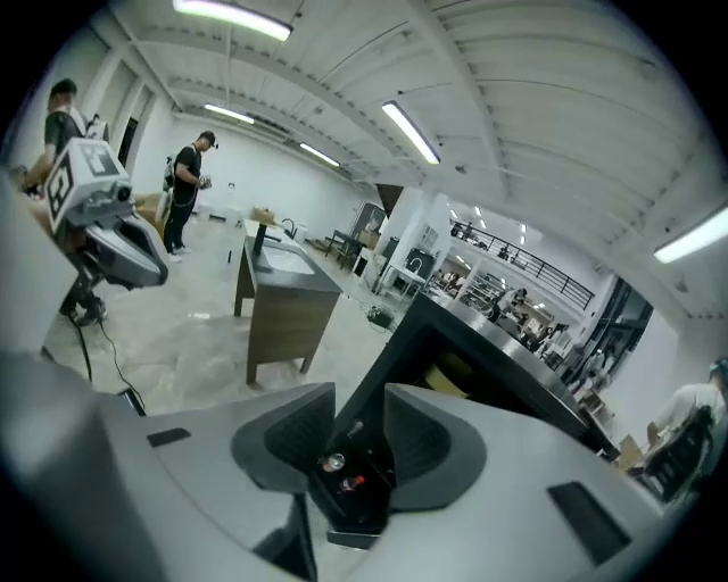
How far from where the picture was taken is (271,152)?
326.1 cm

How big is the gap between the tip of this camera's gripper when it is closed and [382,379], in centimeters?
23.8

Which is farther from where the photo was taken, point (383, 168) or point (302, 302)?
point (383, 168)

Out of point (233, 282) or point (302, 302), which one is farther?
point (233, 282)

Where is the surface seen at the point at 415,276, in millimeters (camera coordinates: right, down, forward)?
(1032, -374, 3155)

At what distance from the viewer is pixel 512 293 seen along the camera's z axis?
128.23 inches

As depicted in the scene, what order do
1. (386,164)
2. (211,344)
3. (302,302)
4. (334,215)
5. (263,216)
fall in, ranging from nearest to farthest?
(302,302)
(211,344)
(386,164)
(263,216)
(334,215)

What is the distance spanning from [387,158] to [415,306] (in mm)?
3933

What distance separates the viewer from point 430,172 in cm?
280.6

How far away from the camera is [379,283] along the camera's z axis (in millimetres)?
3625

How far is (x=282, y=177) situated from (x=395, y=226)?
10.435 feet

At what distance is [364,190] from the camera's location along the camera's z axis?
4809 millimetres

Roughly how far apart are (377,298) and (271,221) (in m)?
3.269

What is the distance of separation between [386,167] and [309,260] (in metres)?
3.603

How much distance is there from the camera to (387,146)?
2.430 metres

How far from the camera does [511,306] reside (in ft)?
10.635

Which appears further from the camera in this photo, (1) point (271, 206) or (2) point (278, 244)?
(1) point (271, 206)

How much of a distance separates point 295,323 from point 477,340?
91.4cm

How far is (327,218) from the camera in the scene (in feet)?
15.599

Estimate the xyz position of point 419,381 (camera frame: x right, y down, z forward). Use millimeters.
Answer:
(138, 202, 375)

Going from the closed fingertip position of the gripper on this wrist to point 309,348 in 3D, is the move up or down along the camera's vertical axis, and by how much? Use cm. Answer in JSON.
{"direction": "down", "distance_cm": 31.0}

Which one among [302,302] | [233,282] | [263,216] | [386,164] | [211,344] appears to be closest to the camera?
[302,302]

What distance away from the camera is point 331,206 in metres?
4.645

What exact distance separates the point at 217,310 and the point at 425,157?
10.560 ft

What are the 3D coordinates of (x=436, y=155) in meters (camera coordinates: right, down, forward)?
(1.051, -1.984, 1.895)

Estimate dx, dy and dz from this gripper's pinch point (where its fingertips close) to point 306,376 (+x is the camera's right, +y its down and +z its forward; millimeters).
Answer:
(-419, 574, 1134)

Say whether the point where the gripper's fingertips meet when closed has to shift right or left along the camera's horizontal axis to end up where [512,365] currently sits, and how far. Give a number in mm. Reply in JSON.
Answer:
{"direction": "right", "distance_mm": 208}
